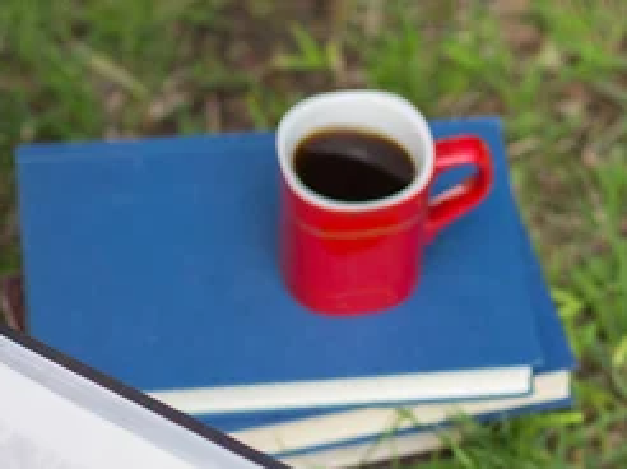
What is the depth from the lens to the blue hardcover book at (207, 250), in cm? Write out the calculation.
Opposite edges: (24, 286), (525, 256)
Physical span across the view: about 23.3 cm
Apparent span = sqrt((525 - 24)^2 + (286 - 256)^2) = 502 px
Focal length: about 3590 px
Depth = focal length * physical span / apparent span = 3590 * 23.3 / 502 = 166.6 cm
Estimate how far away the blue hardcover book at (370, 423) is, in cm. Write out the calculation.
Opposite edges: (215, 428), (533, 249)
Physical span across the view: about 16.8 cm
Apparent span = sqrt((533 - 215)^2 + (428 - 249)^2) = 365 px
Depth = focal length * physical span / apparent span = 3590 * 16.8 / 365 = 165.2 cm
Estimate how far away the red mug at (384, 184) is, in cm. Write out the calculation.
Opposite edges: (379, 90), (379, 313)
Physical span across the view: about 10.1 cm
Apparent span = 313 - 90 = 223 px
Depth = focal length * physical span / apparent span = 3590 * 10.1 / 223 = 162.6 cm
